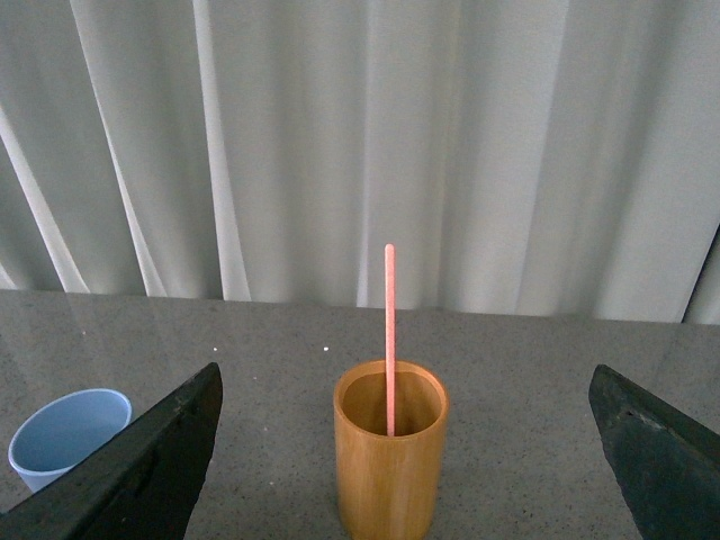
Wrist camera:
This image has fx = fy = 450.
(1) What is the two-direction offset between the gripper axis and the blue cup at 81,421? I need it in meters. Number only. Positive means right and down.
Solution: -0.233, 0.211
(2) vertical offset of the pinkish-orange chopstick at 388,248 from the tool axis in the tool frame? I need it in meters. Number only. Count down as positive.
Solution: 0.082
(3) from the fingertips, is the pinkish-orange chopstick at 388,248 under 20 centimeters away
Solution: no
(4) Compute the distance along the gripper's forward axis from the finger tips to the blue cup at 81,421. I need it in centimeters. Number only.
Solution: 17.4
